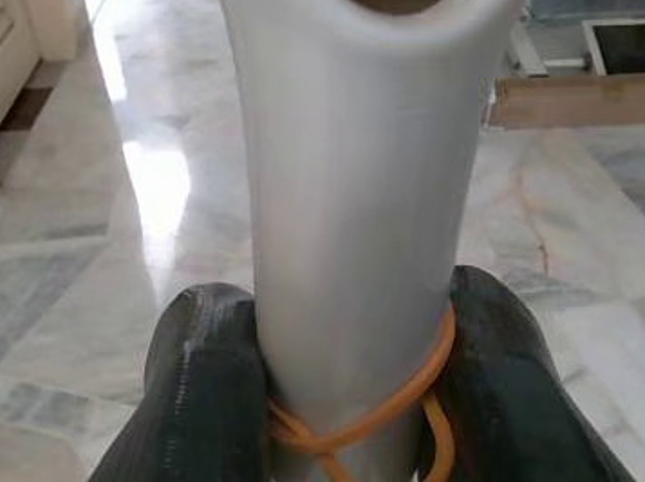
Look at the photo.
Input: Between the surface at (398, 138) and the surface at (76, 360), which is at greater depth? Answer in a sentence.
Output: I think the surface at (76, 360).
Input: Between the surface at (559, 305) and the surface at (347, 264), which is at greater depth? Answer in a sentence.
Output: I think the surface at (559, 305).
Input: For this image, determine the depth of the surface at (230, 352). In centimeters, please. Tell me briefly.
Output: Looks like 7.3 centimetres.
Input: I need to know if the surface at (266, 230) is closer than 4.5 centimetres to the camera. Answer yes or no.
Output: no
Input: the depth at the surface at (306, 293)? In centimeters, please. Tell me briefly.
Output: Close to 6.9 centimetres.
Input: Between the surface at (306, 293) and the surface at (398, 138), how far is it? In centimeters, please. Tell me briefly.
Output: Close to 1.8 centimetres.
